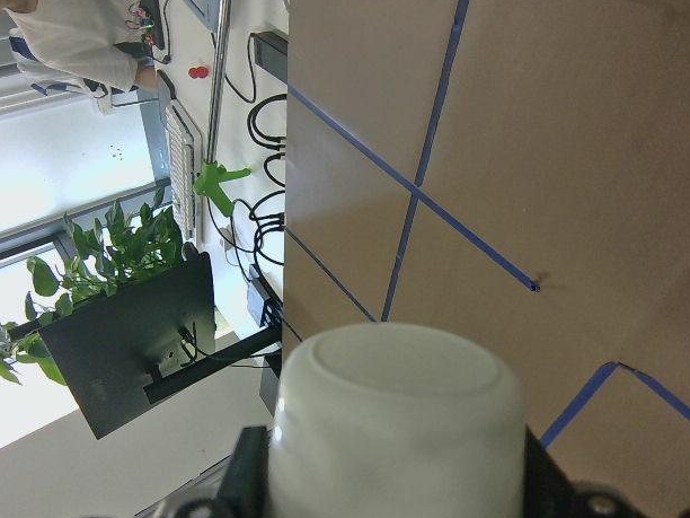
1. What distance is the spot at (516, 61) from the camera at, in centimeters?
38.8
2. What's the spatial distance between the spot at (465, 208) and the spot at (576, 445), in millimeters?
253
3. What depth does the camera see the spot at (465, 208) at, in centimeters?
49.4
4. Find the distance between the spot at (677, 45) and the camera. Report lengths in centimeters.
30.0
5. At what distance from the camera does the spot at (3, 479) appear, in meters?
2.185
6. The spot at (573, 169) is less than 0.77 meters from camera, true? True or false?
True.
